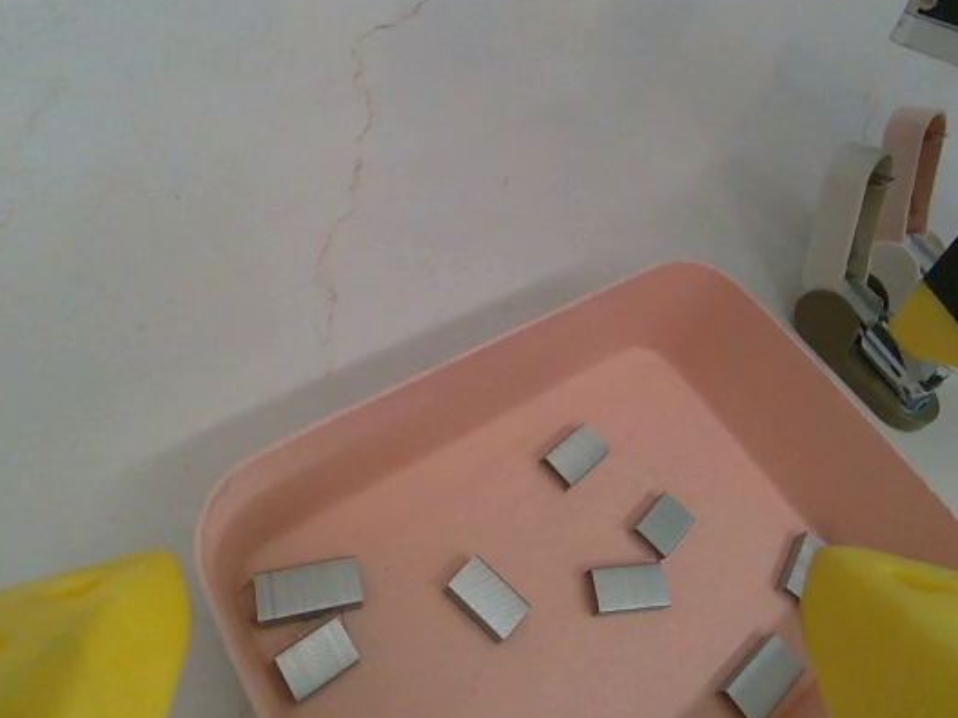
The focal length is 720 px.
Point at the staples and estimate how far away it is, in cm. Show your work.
Pixel: (487, 599)
Endpoints: (459, 570), (515, 627)
Size in the image = sqrt((515 - 459)^2 + (627 - 570)^2) = 80 px
Actual size ≈ 2.1 cm
Distance from the camera = focal length * actual size / size in the image = 720 * 2.1 / 80 = 18.9 cm
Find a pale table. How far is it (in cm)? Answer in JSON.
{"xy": [176, 104], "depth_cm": 27.8}
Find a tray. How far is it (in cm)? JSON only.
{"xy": [449, 403], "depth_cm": 20.2}
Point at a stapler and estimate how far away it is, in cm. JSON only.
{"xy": [846, 240], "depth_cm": 26.0}
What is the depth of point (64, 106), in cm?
26.3
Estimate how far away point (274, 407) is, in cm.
21.6
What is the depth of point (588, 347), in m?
0.239
